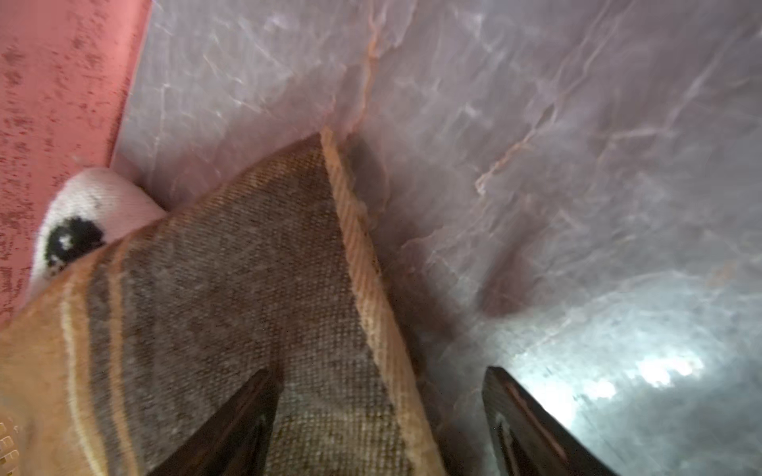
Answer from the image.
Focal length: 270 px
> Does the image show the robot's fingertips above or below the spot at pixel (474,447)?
above
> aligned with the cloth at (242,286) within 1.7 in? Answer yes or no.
no
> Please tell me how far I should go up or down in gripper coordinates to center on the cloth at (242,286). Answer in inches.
1.0 up
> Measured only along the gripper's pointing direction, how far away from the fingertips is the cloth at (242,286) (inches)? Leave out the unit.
0.8
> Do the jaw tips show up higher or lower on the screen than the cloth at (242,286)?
lower
